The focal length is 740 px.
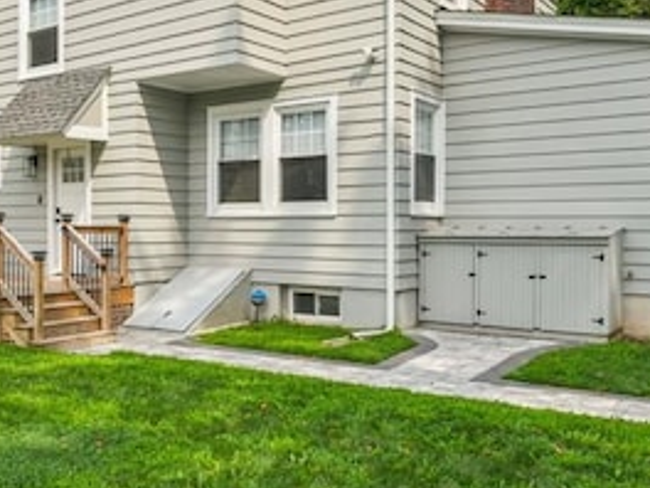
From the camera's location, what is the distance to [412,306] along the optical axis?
416 inches

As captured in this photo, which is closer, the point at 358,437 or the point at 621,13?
the point at 358,437

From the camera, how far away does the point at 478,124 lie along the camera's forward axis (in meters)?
11.1

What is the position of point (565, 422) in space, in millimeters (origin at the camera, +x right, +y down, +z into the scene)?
(1702, 1282, 6162)

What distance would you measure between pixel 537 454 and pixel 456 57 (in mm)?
7035

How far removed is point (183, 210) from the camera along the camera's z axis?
11221mm

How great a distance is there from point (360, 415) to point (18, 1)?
359 inches

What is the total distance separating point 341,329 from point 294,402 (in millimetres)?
3896

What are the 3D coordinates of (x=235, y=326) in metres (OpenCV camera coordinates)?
(-1.30, 1.13, 10.43)

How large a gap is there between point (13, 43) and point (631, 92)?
911 centimetres

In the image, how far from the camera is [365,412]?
20.1ft

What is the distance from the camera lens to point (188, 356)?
8.48 meters

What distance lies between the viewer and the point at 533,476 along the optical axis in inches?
194

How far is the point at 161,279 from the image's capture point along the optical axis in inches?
429

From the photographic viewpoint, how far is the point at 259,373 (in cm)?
754

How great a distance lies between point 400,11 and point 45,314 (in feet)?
20.0

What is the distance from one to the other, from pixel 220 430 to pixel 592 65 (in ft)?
23.8

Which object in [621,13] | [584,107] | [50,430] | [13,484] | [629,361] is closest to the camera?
[13,484]

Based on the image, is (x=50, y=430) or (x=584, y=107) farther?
(x=584, y=107)

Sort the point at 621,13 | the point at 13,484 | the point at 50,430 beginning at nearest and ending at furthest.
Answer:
the point at 13,484, the point at 50,430, the point at 621,13

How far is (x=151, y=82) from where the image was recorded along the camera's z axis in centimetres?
1032

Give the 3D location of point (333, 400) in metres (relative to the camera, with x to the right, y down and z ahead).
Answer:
(0.02, 1.27, 6.47)

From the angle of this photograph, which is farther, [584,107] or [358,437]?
[584,107]
